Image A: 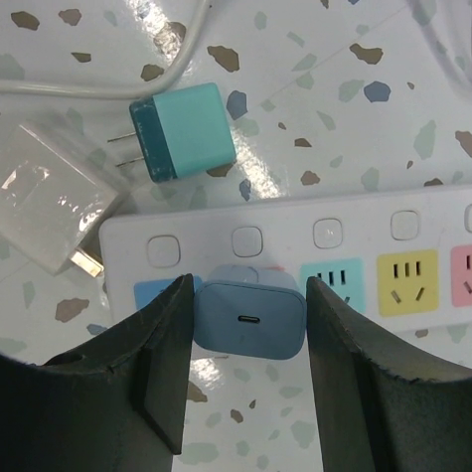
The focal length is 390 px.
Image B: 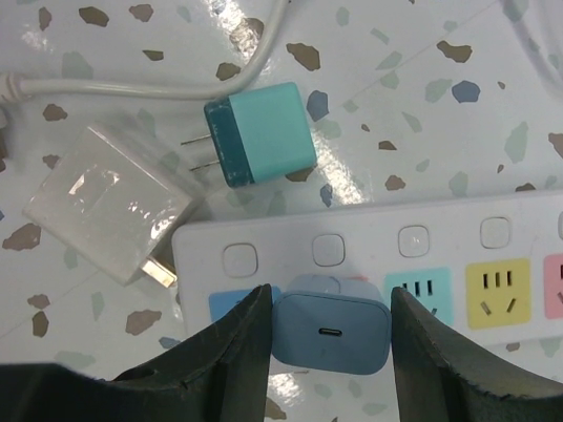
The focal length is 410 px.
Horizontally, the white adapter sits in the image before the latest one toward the left.
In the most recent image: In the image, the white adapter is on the left.
